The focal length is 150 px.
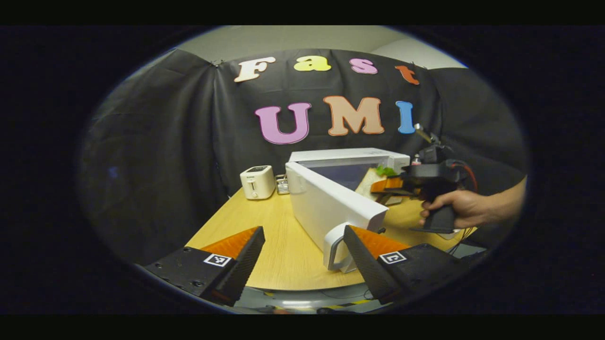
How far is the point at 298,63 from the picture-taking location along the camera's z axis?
684 millimetres

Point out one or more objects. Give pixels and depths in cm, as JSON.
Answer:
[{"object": "door", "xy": [331, 206], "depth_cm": 23.2}]

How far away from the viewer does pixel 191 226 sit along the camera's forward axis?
605 millimetres

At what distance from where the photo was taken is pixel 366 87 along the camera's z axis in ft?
2.357

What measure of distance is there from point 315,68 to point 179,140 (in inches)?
34.64

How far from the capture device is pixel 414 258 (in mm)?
63

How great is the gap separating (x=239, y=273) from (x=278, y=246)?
33.2 centimetres

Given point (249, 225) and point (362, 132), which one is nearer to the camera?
point (249, 225)

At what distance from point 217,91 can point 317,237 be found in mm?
996

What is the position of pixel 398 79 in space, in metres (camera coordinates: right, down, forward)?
(0.653, -0.723, 0.677)

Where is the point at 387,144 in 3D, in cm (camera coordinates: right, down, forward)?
(53.1, -20.4, 82.1)

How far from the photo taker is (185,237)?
0.545 meters

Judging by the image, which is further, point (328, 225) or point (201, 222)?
point (201, 222)

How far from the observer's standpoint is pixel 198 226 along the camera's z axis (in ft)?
2.156

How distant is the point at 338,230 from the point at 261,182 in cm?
51.7

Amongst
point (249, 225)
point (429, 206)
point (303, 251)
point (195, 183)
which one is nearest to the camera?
point (429, 206)

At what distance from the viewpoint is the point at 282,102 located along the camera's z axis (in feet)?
2.429

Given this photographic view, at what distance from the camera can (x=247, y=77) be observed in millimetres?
687
